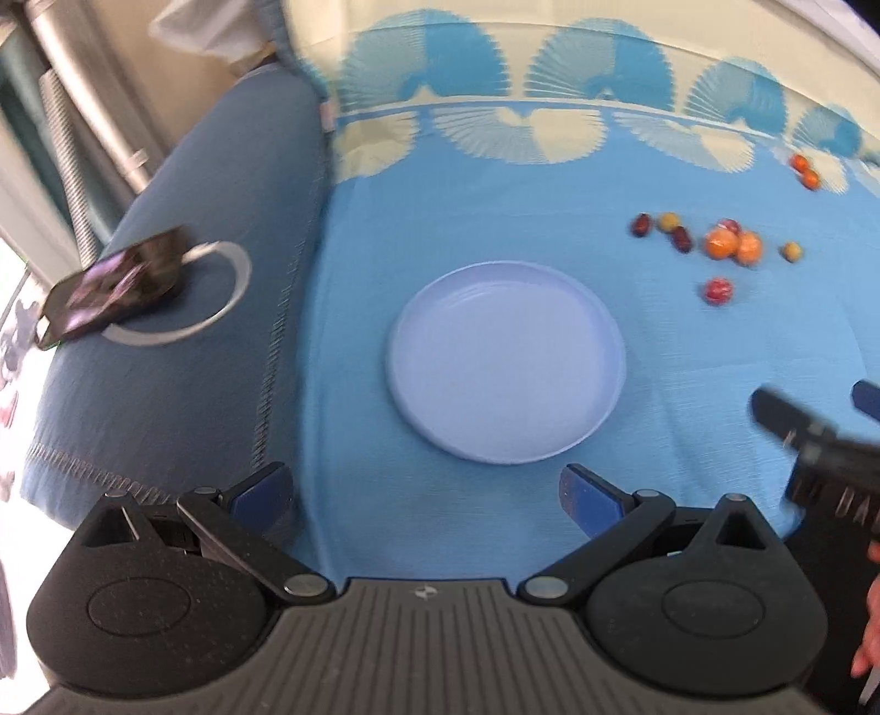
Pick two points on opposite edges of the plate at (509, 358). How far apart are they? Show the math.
True size ~ 20.2 cm
Edges: (386, 363), (625, 363)
Apparent size = 625 - 386 = 239 px
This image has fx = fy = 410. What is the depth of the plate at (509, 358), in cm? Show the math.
Distance = focal length * true size / apparent size = 410 * 20.2 / 239 = 34.7 cm
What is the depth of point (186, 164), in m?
0.346
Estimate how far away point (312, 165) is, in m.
0.478
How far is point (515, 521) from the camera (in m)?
0.289
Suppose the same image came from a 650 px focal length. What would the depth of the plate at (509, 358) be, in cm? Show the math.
Distance = focal length * true size / apparent size = 650 * 20.2 / 239 = 54.9 cm
